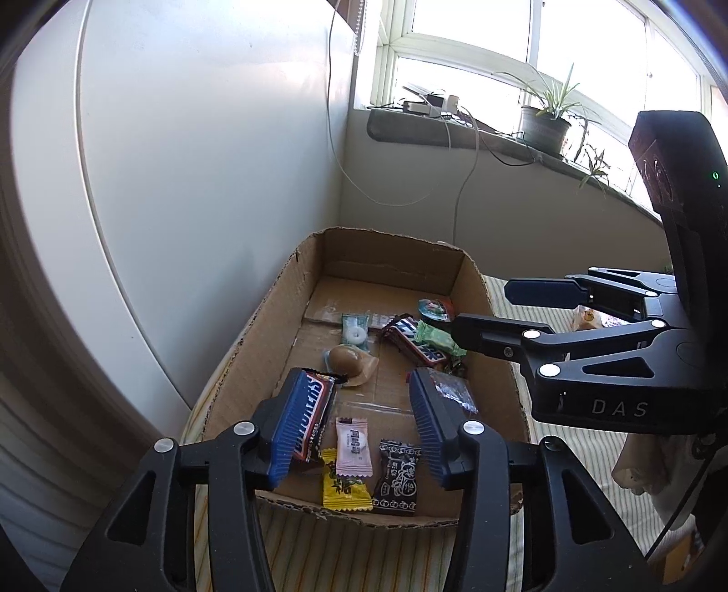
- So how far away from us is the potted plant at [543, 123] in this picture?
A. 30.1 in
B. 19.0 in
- B
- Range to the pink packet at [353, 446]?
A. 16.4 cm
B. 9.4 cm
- A
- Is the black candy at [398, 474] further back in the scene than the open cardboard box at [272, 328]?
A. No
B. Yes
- A
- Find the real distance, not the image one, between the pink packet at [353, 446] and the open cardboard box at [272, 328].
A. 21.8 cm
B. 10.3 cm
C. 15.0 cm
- B
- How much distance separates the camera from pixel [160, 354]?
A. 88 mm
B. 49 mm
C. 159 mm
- C
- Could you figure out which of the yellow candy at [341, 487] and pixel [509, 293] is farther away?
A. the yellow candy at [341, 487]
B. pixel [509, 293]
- B
